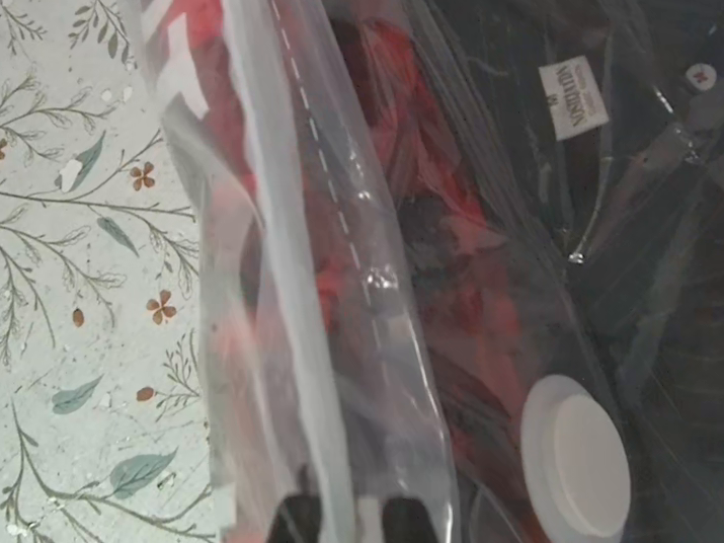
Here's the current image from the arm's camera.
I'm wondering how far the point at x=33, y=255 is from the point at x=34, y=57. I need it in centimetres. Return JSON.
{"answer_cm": 10.6}

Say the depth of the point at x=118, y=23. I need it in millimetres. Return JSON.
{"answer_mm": 356}

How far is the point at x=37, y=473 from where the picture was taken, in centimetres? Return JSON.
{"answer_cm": 32.0}

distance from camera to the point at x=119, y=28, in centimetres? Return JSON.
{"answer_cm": 35.5}

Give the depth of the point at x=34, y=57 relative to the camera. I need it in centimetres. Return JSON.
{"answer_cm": 36.1}

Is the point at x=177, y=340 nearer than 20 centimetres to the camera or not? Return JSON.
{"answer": false}

